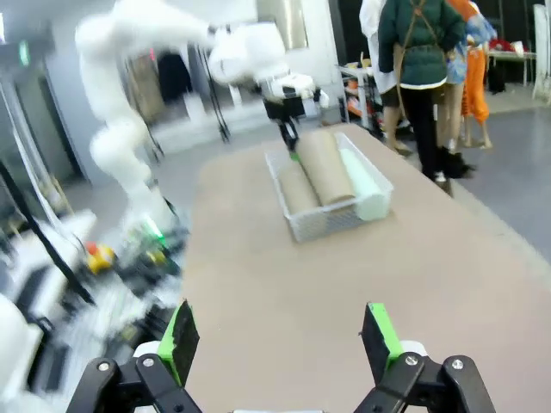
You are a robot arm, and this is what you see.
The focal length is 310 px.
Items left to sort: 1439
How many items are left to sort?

1439 items

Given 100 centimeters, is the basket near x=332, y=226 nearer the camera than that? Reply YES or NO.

YES

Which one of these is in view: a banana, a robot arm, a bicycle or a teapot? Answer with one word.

Robot

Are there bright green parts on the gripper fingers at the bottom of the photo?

Yes, both gripper fingers have bright green parts.

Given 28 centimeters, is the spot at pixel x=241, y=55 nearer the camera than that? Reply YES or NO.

NO

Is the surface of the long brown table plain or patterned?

The table's surface is plain, with no pattern on it.

